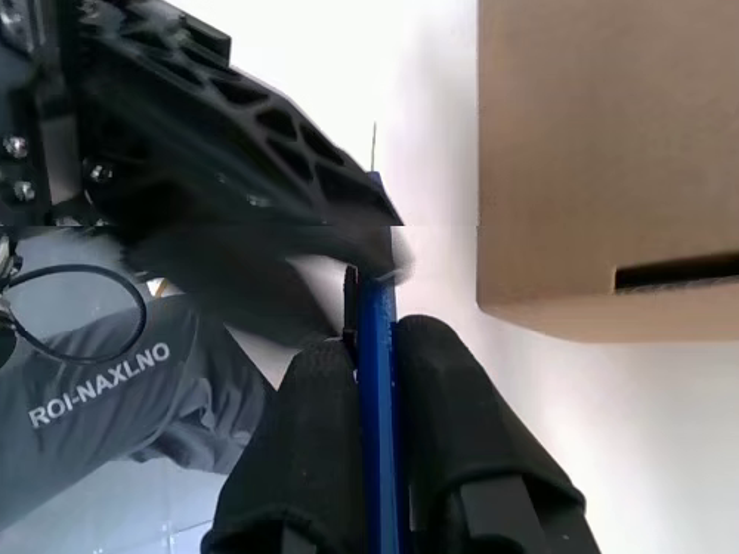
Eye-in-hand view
How far away does pixel (325,417) sit from the point where this was shot?
Options: 4 cm | 2 cm | 7 cm | 3 cm

7 cm

Which is nearer to us in this shot, pixel (692,163) or pixel (451,409)?
Options: pixel (451,409) | pixel (692,163)

pixel (451,409)

Which is farther out, pixel (574,371) or pixel (515,306)?
Options: pixel (515,306) | pixel (574,371)

pixel (574,371)

Which of these is closer to the viewer: pixel (395,399) or pixel (15,222)?
Options: pixel (15,222) | pixel (395,399)

pixel (395,399)

